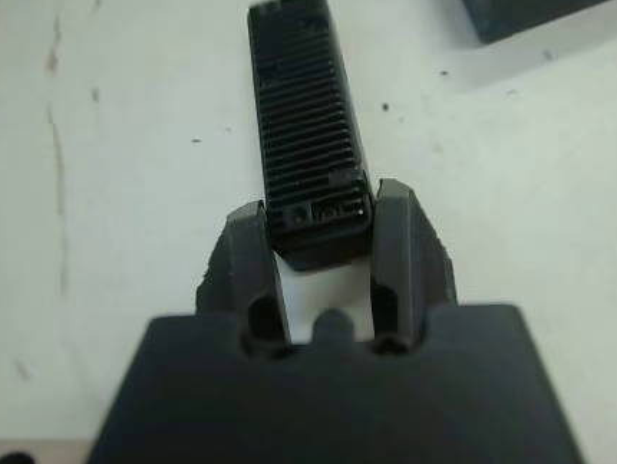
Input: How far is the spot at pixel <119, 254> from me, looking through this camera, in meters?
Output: 0.147
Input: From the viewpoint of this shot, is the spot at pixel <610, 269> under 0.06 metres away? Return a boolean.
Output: False
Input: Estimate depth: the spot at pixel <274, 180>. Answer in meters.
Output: 0.112
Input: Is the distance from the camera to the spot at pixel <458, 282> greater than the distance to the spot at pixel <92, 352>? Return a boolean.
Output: False
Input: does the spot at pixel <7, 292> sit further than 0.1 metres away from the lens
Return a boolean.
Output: True
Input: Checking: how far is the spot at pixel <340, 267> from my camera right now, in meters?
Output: 0.119
